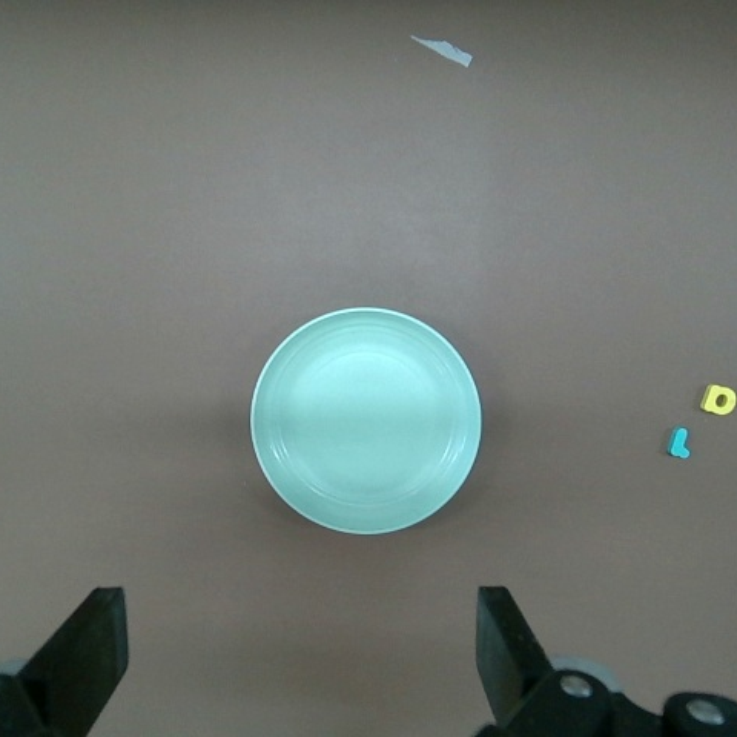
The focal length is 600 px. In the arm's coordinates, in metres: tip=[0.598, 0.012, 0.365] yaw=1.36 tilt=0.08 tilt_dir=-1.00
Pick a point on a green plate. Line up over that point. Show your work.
Green plate: pixel (364, 406)
Spot straight below the gripper: (352, 386)
Gap right in the picture ≈ 0.010 m
Gap up in the picture ≈ -0.017 m
Picture right, in the arm's axes = (cos(yaw), sin(yaw)) = (cos(1.36), sin(1.36)) = (0.209, 0.978)
Picture up, in the arm's axes = (-sin(yaw), cos(yaw)) = (-0.978, 0.209)
Move = gap right × picture right + gap up × picture up = 0.010 × (0.209, 0.978) + (-0.017) × (-0.978, 0.209) = (0.019, 0.006) m
Target = tip + move = (0.598, 0.012) + (0.019, 0.006) = (0.617, 0.018) m
Length of the move = √(0.019² + 0.006²) = 0.01992 m
Lined up before the move (within 0.02 m)? 0.01992 < 0.02, so yes
